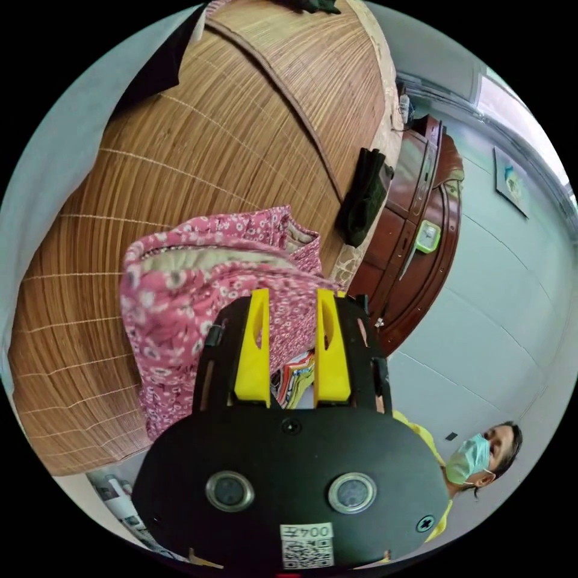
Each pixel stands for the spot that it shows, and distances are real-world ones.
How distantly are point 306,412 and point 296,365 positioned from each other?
1.017 metres

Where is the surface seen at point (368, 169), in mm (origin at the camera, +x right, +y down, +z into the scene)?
(258, -413, 436)

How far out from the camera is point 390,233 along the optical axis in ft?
2.703

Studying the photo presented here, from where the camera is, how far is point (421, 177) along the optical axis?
0.705 m

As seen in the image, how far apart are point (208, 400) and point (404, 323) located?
1272 mm

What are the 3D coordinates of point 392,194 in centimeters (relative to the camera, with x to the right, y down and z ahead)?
(57.9, -56.5, 76.3)

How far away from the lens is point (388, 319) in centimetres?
103.9

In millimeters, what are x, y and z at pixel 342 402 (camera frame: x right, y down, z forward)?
(21, 44, 59)

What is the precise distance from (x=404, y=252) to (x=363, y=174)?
59.4cm

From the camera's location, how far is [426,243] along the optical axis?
0.831 metres

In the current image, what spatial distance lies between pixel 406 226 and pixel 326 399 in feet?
3.541

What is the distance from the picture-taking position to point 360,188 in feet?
1.530

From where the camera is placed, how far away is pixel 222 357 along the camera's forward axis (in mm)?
73

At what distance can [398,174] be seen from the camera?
0.726 m

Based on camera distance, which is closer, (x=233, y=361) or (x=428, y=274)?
(x=233, y=361)

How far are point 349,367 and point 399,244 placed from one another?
1020 millimetres

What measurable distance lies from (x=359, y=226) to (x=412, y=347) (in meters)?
1.062

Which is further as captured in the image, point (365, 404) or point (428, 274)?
point (428, 274)

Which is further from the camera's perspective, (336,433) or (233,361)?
(233,361)

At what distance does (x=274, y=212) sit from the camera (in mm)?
229

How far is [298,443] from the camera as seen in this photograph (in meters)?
0.041

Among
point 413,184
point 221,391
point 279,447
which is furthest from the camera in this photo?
point 413,184

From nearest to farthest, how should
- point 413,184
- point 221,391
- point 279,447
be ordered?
point 279,447
point 221,391
point 413,184
